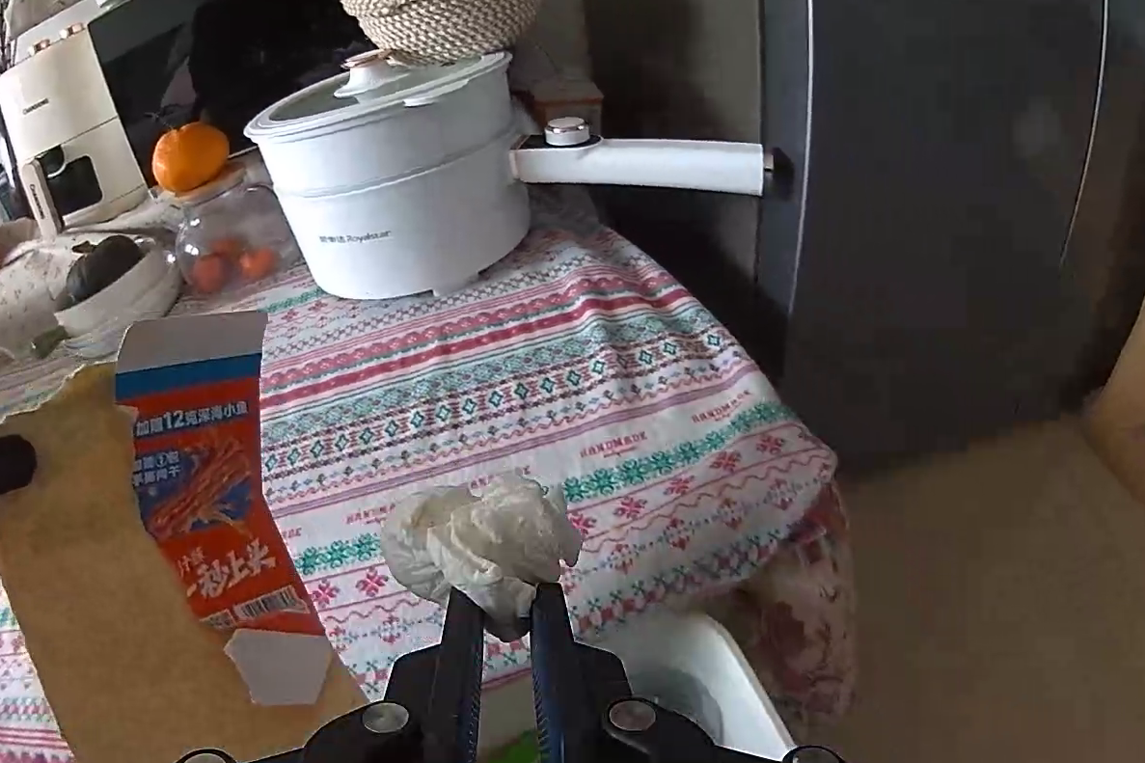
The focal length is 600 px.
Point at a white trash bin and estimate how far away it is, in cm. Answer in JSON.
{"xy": [683, 663], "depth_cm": 33.2}
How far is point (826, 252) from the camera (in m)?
0.41
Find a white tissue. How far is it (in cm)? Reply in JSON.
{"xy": [505, 540], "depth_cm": 12.9}
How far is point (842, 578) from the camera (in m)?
0.33
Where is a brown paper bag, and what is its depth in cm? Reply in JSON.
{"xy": [142, 689], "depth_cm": 16.9}
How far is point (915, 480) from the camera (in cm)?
63.1
